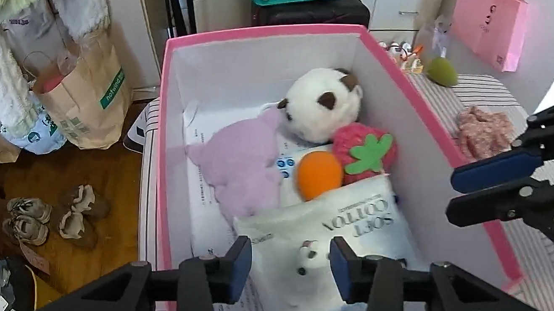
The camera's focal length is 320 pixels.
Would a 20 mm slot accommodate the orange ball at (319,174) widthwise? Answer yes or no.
No
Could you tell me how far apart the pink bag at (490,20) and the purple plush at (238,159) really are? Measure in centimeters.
102.7 cm
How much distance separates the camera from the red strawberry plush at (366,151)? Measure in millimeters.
273 mm
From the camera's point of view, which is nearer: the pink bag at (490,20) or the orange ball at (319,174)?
The orange ball
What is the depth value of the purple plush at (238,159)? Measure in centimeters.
27.3 cm
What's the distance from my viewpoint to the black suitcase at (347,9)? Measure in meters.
0.852 m
